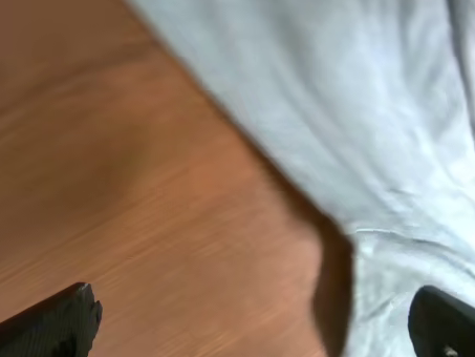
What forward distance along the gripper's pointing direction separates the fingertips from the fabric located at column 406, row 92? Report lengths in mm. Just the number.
145
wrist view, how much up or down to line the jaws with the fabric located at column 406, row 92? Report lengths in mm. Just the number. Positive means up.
+31
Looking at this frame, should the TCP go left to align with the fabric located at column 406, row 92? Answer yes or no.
no
